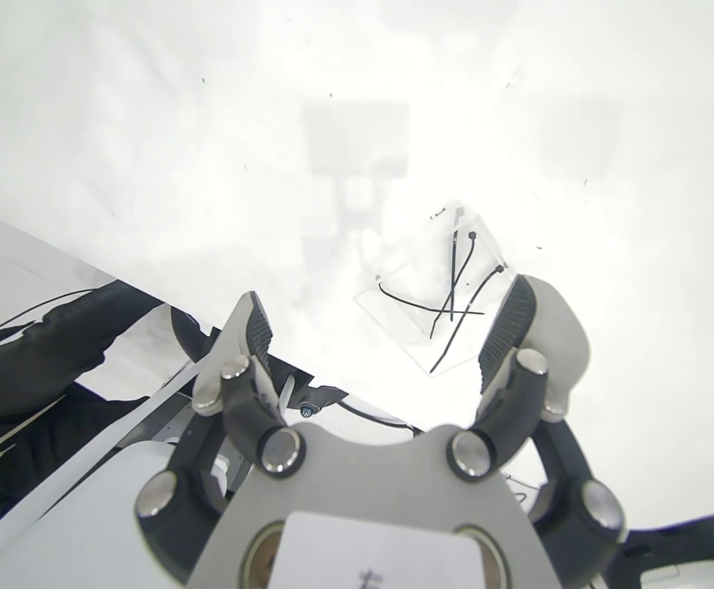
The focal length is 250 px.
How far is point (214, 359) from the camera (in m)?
0.09
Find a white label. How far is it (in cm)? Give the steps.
Location: (323, 551)
Opposite edges: (278, 550), (479, 550)
Size in pixels = 479 − 278 = 201 px
Physical size ≈ 3.4 cm
Distance = focal length × physical size ÷ size in pixels = 250 × 3.4 ÷ 201 = 4.2 cm
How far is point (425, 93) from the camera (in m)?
0.14
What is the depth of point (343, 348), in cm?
24.2
